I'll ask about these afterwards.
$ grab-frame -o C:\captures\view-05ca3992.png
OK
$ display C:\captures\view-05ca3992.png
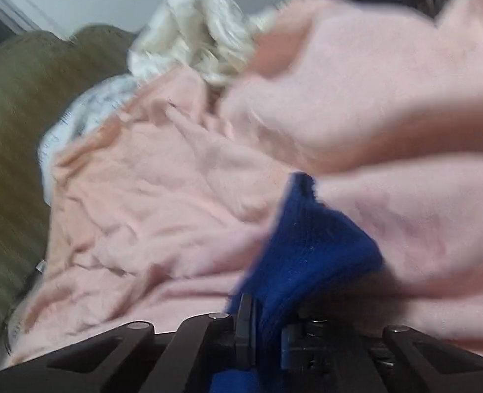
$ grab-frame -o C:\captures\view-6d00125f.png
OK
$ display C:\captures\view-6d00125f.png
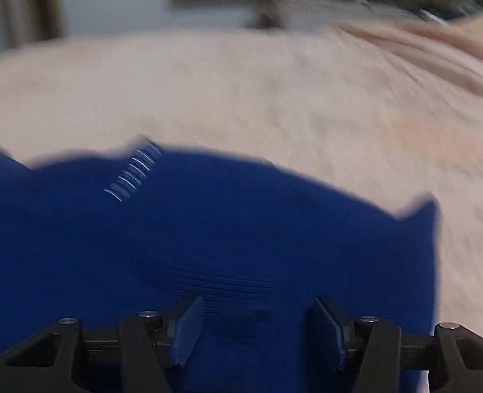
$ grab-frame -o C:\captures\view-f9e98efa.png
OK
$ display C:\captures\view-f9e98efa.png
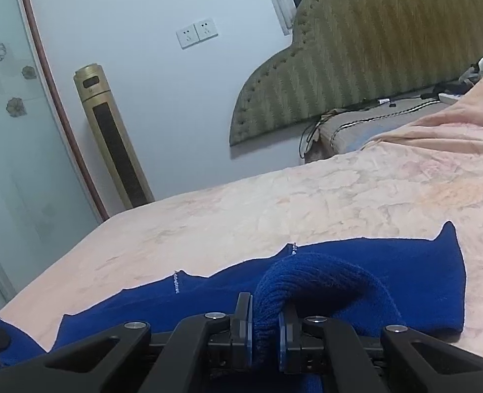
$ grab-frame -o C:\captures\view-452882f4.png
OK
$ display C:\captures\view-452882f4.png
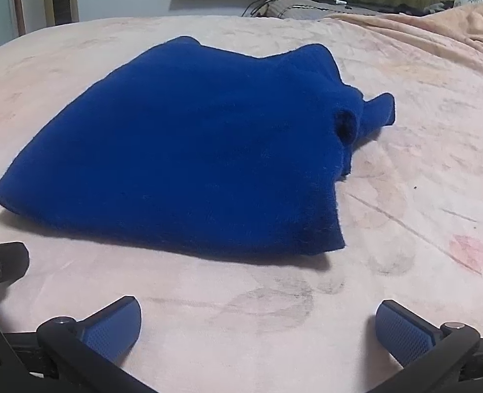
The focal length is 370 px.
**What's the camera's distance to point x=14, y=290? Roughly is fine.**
0.16 m

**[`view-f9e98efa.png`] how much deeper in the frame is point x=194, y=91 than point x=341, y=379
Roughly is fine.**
1.59 m

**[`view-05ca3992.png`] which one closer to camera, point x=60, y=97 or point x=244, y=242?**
Point x=244, y=242

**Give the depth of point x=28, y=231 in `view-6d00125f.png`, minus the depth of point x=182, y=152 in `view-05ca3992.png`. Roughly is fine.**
-0.19 m

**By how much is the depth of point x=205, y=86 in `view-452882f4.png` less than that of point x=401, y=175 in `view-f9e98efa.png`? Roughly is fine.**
0.31 m

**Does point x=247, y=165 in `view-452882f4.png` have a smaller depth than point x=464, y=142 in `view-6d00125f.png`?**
Yes

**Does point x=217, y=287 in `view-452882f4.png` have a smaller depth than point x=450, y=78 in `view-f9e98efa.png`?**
Yes

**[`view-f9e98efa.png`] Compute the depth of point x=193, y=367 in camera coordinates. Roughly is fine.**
0.07 m

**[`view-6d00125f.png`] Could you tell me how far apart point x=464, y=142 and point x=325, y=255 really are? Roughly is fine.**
0.20 m

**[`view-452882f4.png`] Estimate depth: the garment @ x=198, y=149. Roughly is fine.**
0.22 m

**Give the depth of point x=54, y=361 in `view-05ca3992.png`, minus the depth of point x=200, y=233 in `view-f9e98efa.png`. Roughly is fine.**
-0.61 m

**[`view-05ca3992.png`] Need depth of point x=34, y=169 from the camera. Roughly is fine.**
1.36 m

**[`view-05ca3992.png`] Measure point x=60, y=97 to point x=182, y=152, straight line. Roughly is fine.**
1.36 m

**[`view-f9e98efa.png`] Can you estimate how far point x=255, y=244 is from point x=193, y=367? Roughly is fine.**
0.48 m

